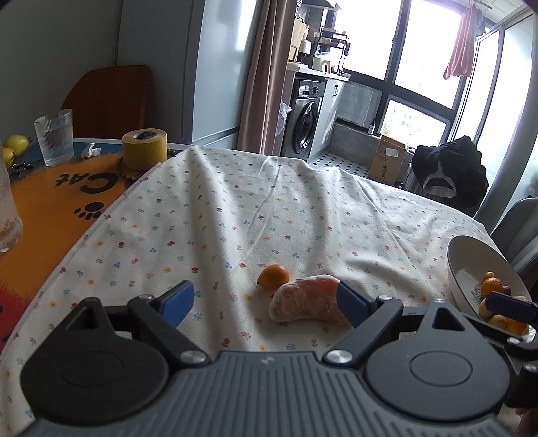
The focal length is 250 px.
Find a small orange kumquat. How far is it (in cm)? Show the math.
Position in the image: (273, 275)
Edge pixels: (259, 286), (285, 268)
Span in the image = √((285 − 259)² + (286 − 268)²) = 32 px
Physical span ≈ 2.9 cm
Depth = focal length × physical span ÷ span in the image = 250 × 2.9 ÷ 32 = 22.7 cm
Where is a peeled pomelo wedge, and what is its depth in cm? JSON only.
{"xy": [308, 299], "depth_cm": 20.9}
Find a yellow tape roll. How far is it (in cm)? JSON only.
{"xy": [145, 148], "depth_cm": 35.7}
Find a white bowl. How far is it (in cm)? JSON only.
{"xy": [462, 255], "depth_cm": 29.3}
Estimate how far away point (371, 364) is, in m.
0.054
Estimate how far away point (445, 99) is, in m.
1.877
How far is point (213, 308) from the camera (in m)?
0.203
